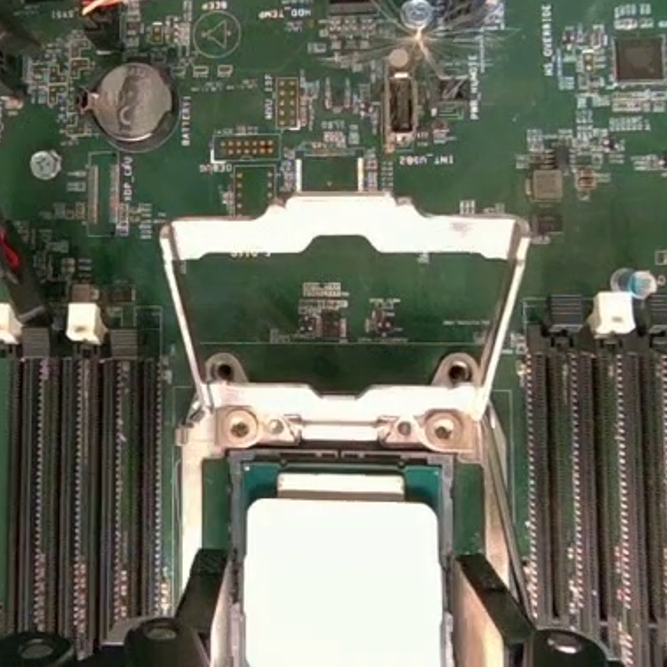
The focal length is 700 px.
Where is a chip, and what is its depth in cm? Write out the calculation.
Position in the image: (339, 578)
Edge pixels: (243, 582), (441, 582)
Span in pixels = 441 - 243 = 198 px
Actual span: about 4.3 cm
Distance from the camera = focal length * actual span / span in pixels = 700 * 4.3 / 198 = 15.2 cm
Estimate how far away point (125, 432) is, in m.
0.169
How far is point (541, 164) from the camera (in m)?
0.165
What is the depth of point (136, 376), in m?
0.169
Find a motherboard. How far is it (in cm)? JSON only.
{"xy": [272, 55], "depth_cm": 17.5}
